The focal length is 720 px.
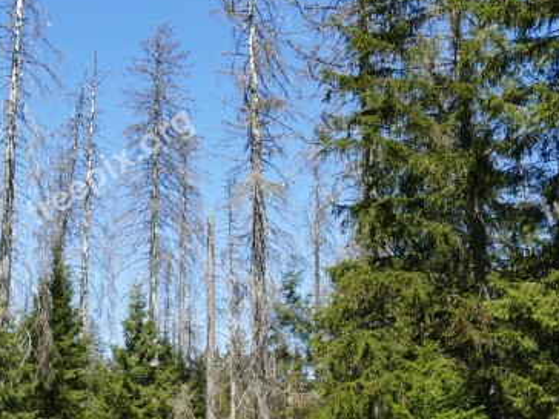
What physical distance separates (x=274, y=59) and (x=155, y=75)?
13.6 m

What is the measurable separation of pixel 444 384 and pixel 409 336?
1.44 meters

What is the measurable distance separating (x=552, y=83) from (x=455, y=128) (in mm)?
2680

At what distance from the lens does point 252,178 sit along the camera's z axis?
1891 centimetres

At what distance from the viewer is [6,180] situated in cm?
2202

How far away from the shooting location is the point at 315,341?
15360 millimetres

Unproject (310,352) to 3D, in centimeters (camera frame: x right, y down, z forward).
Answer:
(62, 304, 1560)

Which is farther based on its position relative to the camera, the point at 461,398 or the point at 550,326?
the point at 461,398

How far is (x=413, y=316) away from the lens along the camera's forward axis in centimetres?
1491

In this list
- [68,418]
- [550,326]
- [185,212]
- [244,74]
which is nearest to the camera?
[550,326]

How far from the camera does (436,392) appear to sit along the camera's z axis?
1334cm

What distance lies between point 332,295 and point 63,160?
75.3ft

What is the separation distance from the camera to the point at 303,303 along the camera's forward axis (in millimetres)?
28576

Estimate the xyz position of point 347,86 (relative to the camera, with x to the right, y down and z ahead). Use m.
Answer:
(1.38, -2.61, 15.90)

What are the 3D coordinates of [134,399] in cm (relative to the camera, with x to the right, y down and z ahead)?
(-608, 803, 2952)

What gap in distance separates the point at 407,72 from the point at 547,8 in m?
3.45

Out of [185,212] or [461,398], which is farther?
[185,212]

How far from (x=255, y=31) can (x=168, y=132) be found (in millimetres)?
13555

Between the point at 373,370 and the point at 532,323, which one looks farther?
the point at 373,370

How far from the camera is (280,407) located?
18240 mm

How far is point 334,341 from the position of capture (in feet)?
48.4

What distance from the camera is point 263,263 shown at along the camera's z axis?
18.5 m

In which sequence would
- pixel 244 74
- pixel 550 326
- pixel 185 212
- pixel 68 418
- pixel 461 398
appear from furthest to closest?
pixel 185 212 > pixel 68 418 > pixel 244 74 > pixel 461 398 > pixel 550 326
